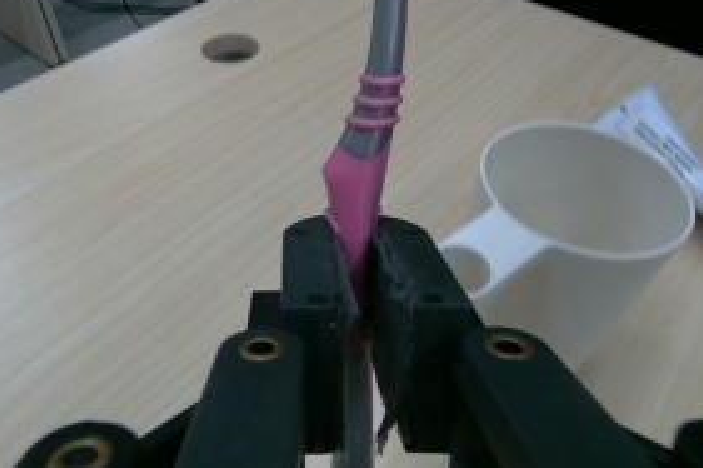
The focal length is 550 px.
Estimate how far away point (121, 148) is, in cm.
36.8
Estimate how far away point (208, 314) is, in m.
0.276
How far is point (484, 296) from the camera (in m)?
0.166
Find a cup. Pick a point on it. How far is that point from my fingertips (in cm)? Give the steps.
Where the fingertips would meet: at (354, 259), depth ≈ 11.4 cm
Cup: at (556, 256), depth ≈ 17.9 cm
Ahead = object depth − fingertip depth = 17.9 − 11.4 = 6.5 cm
Right of the fingertips ≈ 7.3 cm
Down from the fingertips ≈ 0.4 cm
Straight-line distance = √(ahead² + right² + down²) = √(6.5² + 7.3² + 0.4²) = 9.8 cm
